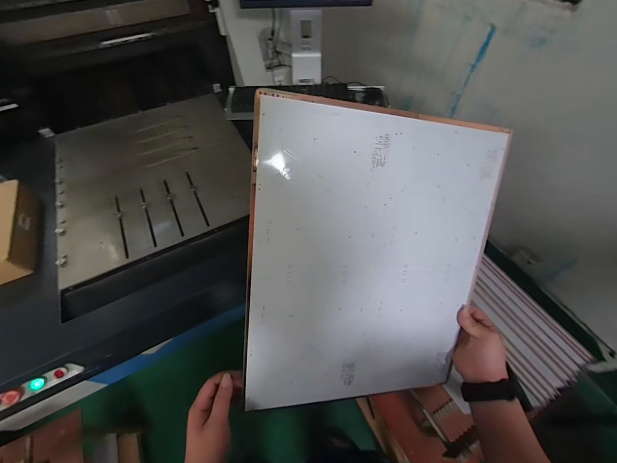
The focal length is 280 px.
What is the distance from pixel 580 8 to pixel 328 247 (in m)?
1.267

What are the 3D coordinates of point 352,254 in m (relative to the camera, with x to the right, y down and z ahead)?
(0.059, 0.031, 0.374)

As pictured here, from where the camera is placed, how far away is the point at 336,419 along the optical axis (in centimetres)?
122.8

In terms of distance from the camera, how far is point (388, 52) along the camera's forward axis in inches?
66.25

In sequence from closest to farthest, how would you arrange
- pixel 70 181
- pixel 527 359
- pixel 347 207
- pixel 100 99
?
pixel 347 207 < pixel 527 359 < pixel 70 181 < pixel 100 99

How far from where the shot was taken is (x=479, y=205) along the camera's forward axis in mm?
402

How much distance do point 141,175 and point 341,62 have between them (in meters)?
1.636

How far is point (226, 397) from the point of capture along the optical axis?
377mm

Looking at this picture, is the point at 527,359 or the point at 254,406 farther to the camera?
the point at 527,359

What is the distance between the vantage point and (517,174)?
47.99 inches

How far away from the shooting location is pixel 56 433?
0.803 metres

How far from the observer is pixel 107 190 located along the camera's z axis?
0.944 meters

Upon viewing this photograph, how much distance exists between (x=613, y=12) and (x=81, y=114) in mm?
1991

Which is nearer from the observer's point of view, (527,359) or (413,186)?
(413,186)

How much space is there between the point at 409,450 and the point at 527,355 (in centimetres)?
42.3

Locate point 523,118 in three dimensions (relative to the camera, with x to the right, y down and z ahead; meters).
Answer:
(0.880, -0.464, 1.145)

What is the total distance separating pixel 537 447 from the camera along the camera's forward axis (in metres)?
0.381

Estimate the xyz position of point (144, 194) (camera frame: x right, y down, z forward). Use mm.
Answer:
(-546, -123, 929)

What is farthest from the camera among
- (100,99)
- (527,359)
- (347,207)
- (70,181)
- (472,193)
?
(100,99)

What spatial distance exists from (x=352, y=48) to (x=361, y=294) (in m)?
1.989

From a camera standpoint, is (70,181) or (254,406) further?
(70,181)

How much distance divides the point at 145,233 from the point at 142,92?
39.90 inches

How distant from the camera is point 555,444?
0.971 meters
